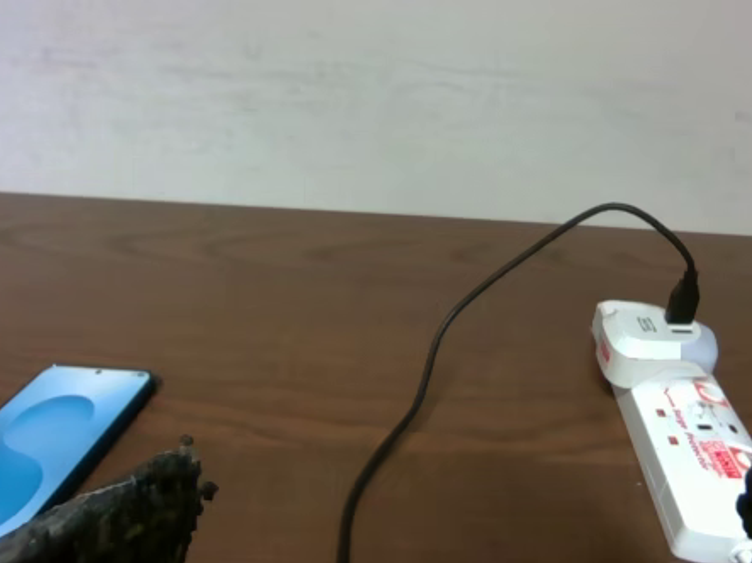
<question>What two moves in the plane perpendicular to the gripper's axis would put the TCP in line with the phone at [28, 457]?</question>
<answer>left 22.8 cm; down 12.3 cm</answer>
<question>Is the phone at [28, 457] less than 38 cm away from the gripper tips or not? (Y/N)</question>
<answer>Y</answer>
